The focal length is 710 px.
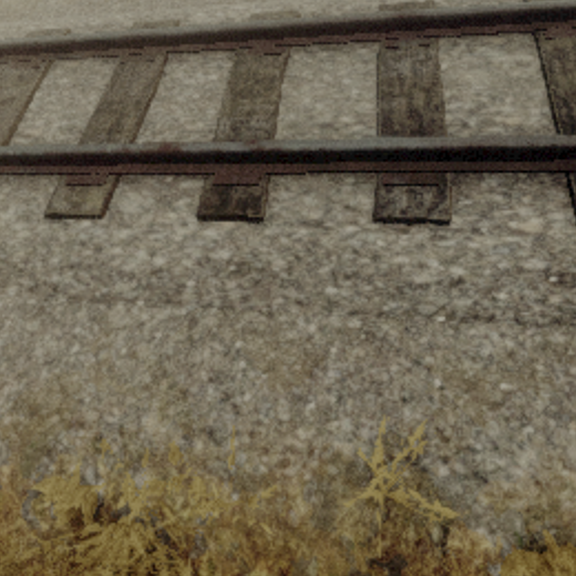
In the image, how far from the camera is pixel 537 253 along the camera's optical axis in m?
4.15

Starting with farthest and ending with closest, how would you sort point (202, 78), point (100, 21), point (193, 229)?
point (100, 21) → point (202, 78) → point (193, 229)

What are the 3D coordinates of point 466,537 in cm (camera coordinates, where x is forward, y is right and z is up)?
(350, 75, -109)

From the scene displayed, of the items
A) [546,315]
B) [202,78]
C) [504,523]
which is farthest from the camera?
[202,78]

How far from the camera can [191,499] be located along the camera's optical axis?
3675 mm

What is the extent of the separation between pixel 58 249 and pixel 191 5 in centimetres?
339

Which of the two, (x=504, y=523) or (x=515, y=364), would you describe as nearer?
(x=504, y=523)

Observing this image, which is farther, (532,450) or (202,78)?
(202,78)

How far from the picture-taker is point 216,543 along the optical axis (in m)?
3.66

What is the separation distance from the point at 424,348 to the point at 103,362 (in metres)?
1.77

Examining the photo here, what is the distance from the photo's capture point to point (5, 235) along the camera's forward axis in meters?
4.56

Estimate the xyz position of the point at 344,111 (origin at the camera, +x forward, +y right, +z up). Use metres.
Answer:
(5.09, 0.37, 1.27)

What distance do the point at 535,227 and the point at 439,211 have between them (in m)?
0.50

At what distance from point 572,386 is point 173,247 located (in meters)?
2.26

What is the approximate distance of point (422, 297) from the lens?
412cm

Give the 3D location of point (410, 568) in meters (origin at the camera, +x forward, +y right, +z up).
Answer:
(3.28, 0.48, -1.16)

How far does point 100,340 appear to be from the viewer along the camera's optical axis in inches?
163

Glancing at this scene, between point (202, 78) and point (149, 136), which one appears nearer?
point (149, 136)

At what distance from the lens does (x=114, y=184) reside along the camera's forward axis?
4.73 m

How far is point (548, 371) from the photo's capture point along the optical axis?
3848 millimetres

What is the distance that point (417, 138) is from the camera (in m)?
4.48

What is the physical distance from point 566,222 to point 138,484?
8.96 feet

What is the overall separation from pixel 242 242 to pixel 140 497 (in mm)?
1600
